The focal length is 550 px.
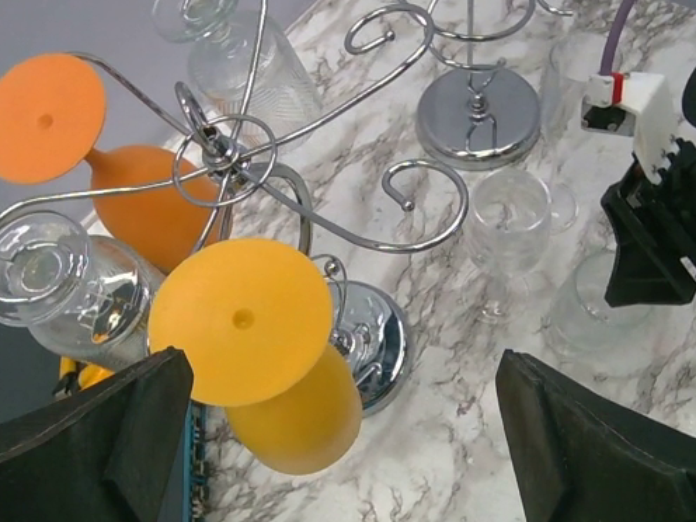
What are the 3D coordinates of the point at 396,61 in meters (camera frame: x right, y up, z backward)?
(0.064, 0.261, -0.735)

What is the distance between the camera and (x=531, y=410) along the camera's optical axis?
4.85 inches

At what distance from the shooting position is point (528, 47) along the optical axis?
0.71m

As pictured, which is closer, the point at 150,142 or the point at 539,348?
the point at 539,348

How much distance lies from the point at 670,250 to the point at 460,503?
0.28 meters

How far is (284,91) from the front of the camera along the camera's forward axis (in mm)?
370

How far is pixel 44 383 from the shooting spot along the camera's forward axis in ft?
1.82

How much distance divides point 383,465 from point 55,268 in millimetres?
359

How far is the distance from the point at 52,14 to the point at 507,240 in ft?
1.62

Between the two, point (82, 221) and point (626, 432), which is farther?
point (82, 221)

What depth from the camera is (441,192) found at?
0.63 meters

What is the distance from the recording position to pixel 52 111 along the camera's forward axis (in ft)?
0.98

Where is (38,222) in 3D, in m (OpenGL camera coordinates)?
(-0.148, 0.018, -0.267)

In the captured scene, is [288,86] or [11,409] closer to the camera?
[288,86]

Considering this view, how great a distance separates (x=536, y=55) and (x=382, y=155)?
24.0 cm

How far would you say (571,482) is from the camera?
0.324 feet

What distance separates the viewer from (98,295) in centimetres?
28.0

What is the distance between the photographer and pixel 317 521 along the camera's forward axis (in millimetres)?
497

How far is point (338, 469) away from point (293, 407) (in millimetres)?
289

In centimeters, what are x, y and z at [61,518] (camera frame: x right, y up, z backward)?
(-4.7, -4.3, -8.9)

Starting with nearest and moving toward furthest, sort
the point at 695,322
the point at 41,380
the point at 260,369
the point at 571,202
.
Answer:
the point at 260,369, the point at 695,322, the point at 41,380, the point at 571,202

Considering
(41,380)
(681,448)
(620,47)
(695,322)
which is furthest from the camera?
(620,47)

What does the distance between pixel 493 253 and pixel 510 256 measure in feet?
0.04
